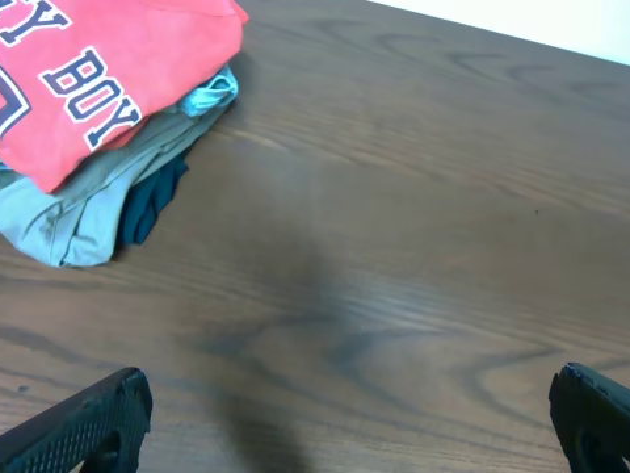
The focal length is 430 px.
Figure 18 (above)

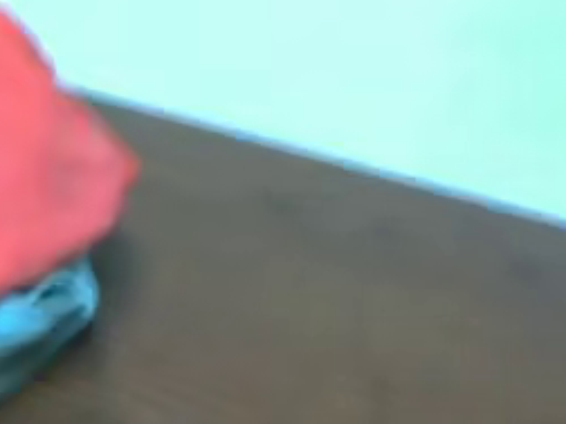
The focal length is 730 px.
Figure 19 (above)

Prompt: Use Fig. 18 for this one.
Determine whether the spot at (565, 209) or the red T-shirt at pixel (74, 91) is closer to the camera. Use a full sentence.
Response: Weighing the spot at (565, 209) against the red T-shirt at pixel (74, 91) for camera distance, the nearer is the red T-shirt at pixel (74, 91).

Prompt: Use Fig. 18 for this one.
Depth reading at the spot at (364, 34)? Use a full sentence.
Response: Relative to the camera, the spot at (364, 34) sits at a depth of 606 mm.

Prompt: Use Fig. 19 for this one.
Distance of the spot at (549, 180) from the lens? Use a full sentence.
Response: In camera coordinates, the spot at (549, 180) has a depth of 631 mm.

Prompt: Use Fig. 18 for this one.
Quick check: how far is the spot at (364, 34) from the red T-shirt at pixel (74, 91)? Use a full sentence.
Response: Measured point to point, the spot at (364, 34) and the red T-shirt at pixel (74, 91) are 422 mm apart.

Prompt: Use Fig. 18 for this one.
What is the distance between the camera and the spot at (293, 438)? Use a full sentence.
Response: The spot at (293, 438) lies at roughly 321 mm from the camera.

